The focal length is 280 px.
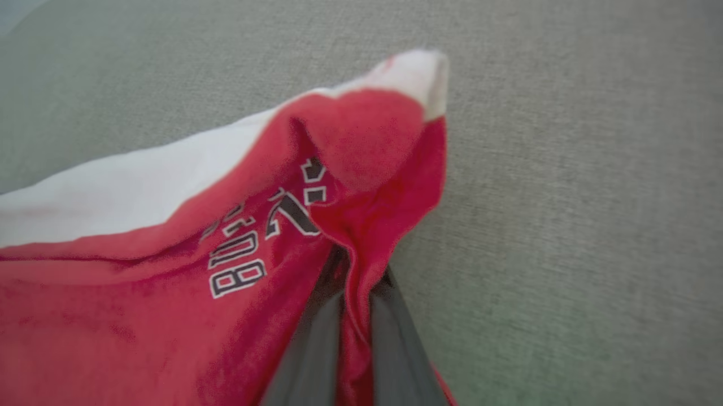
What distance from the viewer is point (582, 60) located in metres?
0.11

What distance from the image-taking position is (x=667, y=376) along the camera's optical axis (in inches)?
3.12

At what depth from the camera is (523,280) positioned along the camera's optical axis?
95 mm

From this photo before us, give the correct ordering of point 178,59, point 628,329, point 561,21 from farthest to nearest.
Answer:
point 178,59, point 561,21, point 628,329

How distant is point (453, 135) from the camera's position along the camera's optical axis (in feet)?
0.38

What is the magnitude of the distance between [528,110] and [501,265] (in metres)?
0.06

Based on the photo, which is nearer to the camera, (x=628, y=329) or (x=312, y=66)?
(x=628, y=329)

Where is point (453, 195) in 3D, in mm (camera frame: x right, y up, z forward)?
(36, 2, 109)

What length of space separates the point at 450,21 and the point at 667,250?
0.13 m

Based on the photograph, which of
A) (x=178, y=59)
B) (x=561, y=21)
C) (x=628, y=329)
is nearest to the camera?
(x=628, y=329)

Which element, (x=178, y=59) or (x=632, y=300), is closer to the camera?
(x=632, y=300)

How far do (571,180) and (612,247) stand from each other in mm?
26

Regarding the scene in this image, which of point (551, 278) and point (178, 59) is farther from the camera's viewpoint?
point (178, 59)

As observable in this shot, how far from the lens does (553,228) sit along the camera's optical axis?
97mm

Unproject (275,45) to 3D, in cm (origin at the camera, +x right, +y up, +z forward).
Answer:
(-5.0, 9.2, 16.4)

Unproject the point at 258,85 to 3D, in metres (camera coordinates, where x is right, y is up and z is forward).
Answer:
(-0.057, 0.065, 0.156)

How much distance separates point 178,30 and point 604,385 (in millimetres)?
304

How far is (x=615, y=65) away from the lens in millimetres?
110

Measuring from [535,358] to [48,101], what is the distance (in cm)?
39.6

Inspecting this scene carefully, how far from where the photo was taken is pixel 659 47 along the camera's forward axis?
10.8cm

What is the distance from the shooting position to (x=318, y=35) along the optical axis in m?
0.16

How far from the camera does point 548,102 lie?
0.11 meters
